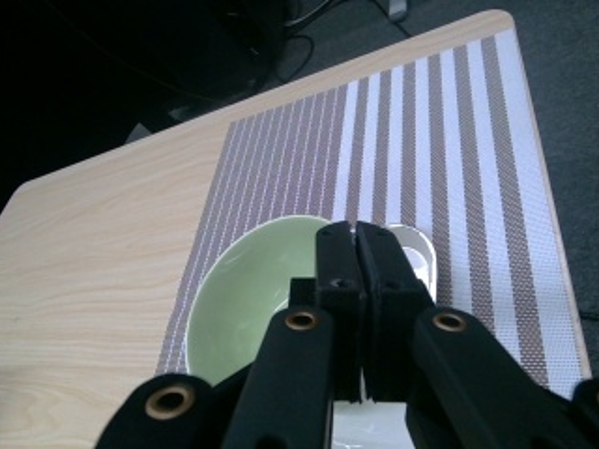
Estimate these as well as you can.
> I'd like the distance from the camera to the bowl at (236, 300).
Approx. 27.1 centimeters.
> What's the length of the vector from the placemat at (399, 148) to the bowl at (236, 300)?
Approx. 17.7 centimeters.
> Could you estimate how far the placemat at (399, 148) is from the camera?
Approx. 33.0 centimeters.
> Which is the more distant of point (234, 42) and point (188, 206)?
Point (234, 42).
